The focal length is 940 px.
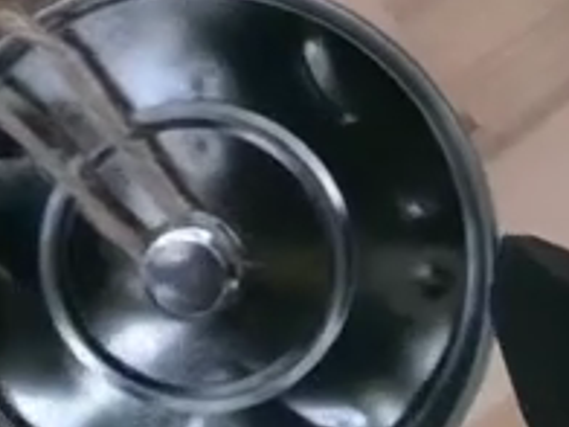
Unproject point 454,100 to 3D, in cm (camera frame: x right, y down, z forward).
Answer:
(3.5, -2.4, 20.5)

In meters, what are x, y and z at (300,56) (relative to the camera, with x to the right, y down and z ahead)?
(0.001, -0.018, 0.105)

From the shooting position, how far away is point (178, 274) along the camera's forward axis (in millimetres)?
107

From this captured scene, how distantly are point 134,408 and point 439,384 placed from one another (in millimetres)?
35

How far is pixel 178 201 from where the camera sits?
0.107 metres

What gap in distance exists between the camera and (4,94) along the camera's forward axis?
0.105 m

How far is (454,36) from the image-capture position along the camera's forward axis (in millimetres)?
202

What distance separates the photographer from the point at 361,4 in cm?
20.1

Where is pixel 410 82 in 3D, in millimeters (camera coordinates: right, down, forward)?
(13, -15, 106)

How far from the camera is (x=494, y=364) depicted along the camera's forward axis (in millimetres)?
214

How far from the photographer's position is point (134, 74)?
4.15 inches

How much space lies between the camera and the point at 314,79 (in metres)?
0.106

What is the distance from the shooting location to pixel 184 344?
111 millimetres
